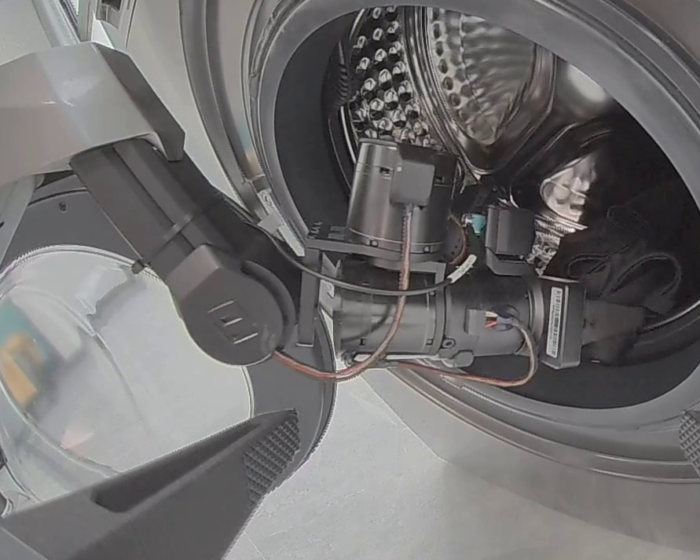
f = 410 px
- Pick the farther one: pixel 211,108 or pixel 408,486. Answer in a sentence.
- Comparing how far pixel 211,108 and pixel 408,486 are from the camera, the farther is pixel 408,486.
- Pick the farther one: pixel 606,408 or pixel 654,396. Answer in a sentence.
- Comparing how far pixel 606,408 and pixel 654,396 are from the camera, the farther is pixel 606,408.
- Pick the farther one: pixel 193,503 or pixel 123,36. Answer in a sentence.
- Comparing how far pixel 193,503 and pixel 123,36 are from the camera, the farther is pixel 123,36.
